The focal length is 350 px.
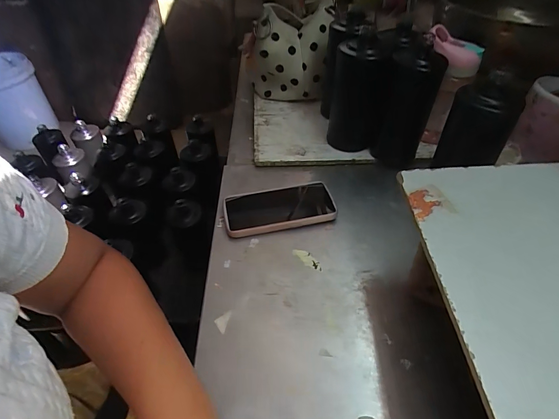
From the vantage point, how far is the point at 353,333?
0.393 meters

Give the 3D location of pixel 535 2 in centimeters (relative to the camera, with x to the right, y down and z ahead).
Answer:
(53.3, -43.0, 71.8)

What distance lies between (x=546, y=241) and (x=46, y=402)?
417 millimetres

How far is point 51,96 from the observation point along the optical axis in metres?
1.615

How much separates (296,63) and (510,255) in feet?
1.601

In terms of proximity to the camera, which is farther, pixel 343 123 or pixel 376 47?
pixel 343 123

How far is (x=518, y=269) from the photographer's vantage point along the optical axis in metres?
0.321

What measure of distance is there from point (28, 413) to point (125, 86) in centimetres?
159.5

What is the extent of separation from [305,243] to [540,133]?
1.288 ft

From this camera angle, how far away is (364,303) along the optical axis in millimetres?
420

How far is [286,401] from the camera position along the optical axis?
0.341m

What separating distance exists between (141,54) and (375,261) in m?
1.411

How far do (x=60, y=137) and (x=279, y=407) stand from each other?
0.948 m

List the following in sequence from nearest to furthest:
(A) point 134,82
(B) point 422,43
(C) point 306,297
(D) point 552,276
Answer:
(D) point 552,276 → (C) point 306,297 → (B) point 422,43 → (A) point 134,82

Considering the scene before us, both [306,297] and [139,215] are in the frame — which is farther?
[139,215]

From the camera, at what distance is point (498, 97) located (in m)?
0.426

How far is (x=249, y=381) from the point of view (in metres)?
0.356

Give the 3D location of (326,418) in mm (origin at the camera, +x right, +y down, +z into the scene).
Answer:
(45, 200, 330)

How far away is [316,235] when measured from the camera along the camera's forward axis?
49.6cm

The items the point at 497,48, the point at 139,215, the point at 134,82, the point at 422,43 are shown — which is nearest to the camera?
the point at 422,43

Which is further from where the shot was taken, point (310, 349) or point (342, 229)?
point (342, 229)

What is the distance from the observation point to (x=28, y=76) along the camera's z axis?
1.547 metres

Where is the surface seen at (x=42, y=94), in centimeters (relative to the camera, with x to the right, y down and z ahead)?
(-110.1, -53.2, 160.2)
